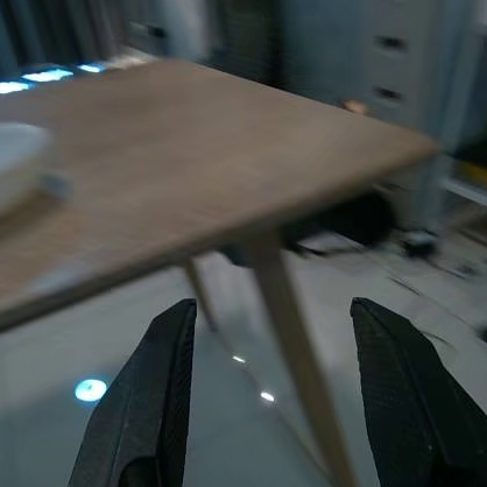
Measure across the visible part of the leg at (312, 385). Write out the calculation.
Physical size: about 4.0 cm
Edges: (296, 391), (325, 381)
Apparent size = sqrt((325 - 296)^2 + (391 - 381)^2) = 31 px
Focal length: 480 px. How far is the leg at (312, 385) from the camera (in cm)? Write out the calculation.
Depth = focal length * physical size / apparent size = 480 * 4.0 / 31 = 61.9 cm
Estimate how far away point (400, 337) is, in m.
0.089
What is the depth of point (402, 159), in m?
0.447
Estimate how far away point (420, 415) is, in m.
0.073
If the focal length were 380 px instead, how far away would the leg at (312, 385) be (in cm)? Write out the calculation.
Depth = focal length * physical size / apparent size = 380 * 4.0 / 31 = 49.0 cm
